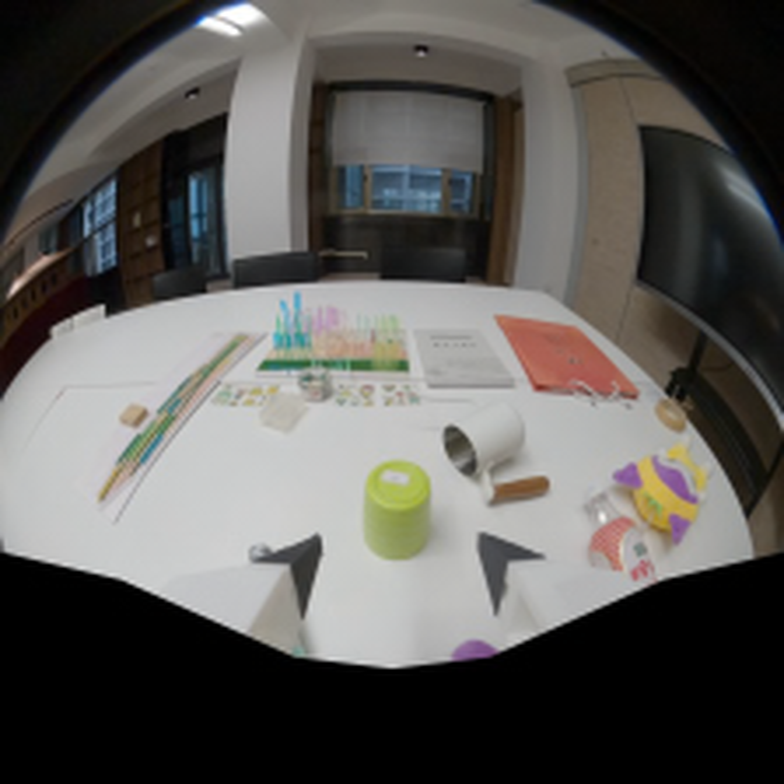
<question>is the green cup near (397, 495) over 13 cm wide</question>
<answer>no</answer>
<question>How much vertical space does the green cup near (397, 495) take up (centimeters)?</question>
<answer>9.2</answer>
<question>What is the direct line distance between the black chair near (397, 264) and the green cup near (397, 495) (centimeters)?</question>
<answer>150.4</answer>
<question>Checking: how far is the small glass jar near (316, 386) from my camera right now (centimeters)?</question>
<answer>49.4</answer>
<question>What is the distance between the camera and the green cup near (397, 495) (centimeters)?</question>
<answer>25.0</answer>
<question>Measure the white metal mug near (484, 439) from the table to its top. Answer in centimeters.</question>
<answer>8.0</answer>
